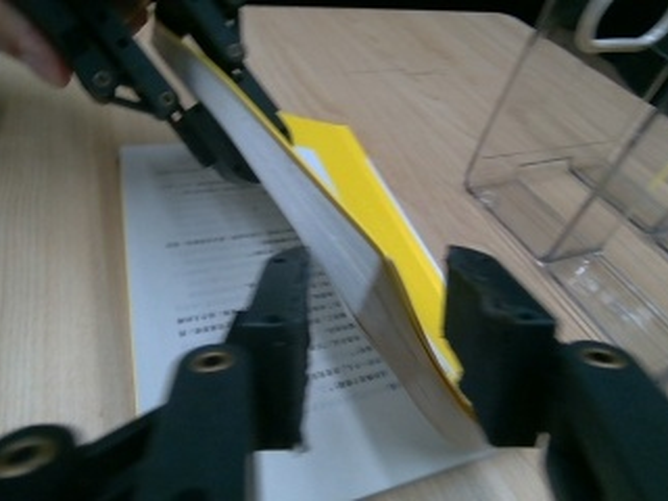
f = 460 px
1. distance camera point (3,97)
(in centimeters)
30 cm
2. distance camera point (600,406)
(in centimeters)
6 cm
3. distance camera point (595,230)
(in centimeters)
25 cm
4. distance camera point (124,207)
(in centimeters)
24 cm
